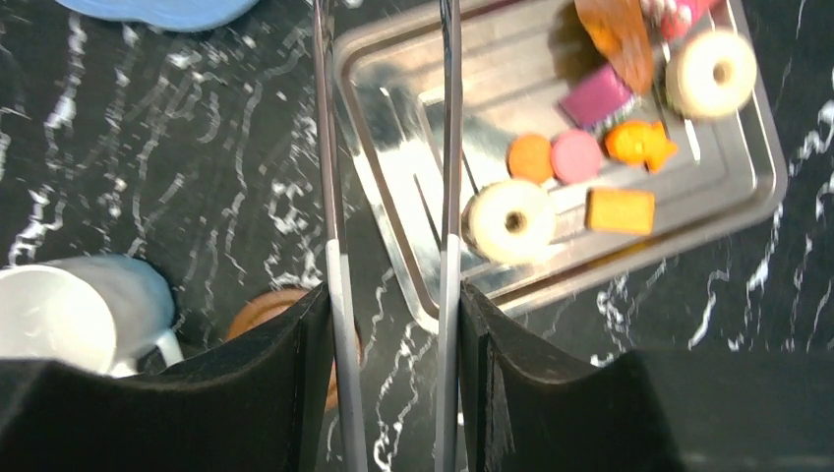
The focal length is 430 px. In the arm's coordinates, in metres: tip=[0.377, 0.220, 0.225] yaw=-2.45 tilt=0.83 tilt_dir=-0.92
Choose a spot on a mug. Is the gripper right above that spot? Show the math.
Mug: pixel (69, 315)
Going straight down, the gripper lands at: (394, 252)
Error right in the picture ≈ -0.219 m
Error up in the picture ≈ -0.037 m
Picture right, in the arm's axes = (cos(yaw), sin(yaw)) = (cos(-2.45), sin(-2.45)) = (-0.770, -0.638)
Picture up, in the arm's axes = (-sin(yaw), cos(yaw)) = (0.638, -0.770)
Move = error right × picture right + error up × picture up = -0.219 × (-0.770, -0.638) + (-0.037) × (0.638, -0.770) = (0.145, 0.168) m
Goal = tip + move = (0.377, 0.220) + (0.145, 0.168) = (0.522, 0.388) m
Distance to move = √(0.145² + 0.168²) = 0.222 m
Lined up (within 0.02 m)? 0.222 ≥ 0.02, so no
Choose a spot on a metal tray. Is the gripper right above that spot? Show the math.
Metal tray: pixel (511, 79)
Going straight down, the gripper lands at: (394, 252)
Error right in the picture ≈ 0.098 m
Error up in the picture ≈ 0.142 m
Picture right, in the arm's axes = (cos(yaw), sin(yaw)) = (cos(-2.45), sin(-2.45)) = (-0.770, -0.638)
Picture up, in the arm's axes = (-sin(yaw), cos(yaw)) = (0.638, -0.770)
Move = error right × picture right + error up × picture up = 0.098 × (-0.770, -0.638) + 0.142 × (0.638, -0.770) = (0.015, -0.172) m
Goal = tip + move = (0.377, 0.220) + (0.015, -0.172) = (0.392, 0.048) m
Distance to move = √(0.015² + (-0.172)²) = 0.173 m
Lined up (within 0.02 m)? 0.173 ≥ 0.02, so no
